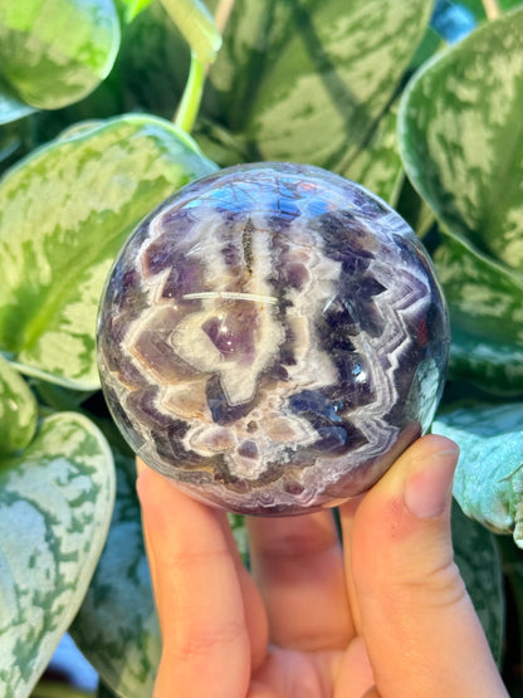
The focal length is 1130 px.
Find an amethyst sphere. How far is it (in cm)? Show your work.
Pixel: (272, 340)
Edges: (146, 460), (400, 219)
Size in pixels = sqrt((400 - 146)**2 + (460 - 219)**2) = 350 px
Real size ~ 6.7 cm
Depth = focal length * real size / size in pixels = 1130 * 6.7 / 350 = 21.6 cm
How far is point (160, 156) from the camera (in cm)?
28.9
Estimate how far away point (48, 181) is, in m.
0.299
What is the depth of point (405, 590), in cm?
23.4
